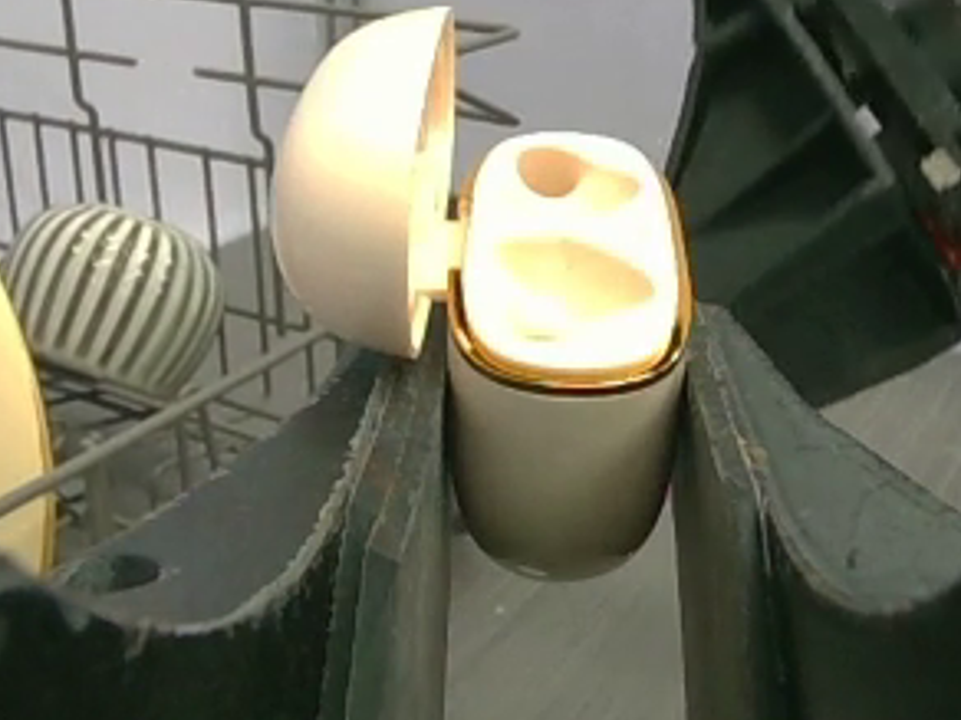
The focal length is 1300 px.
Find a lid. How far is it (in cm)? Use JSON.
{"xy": [363, 189], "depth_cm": 11.4}
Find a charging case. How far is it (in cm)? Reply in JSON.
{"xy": [551, 264], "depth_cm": 12.5}
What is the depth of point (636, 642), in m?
0.534
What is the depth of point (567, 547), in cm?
12.3
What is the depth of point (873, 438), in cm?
70.7
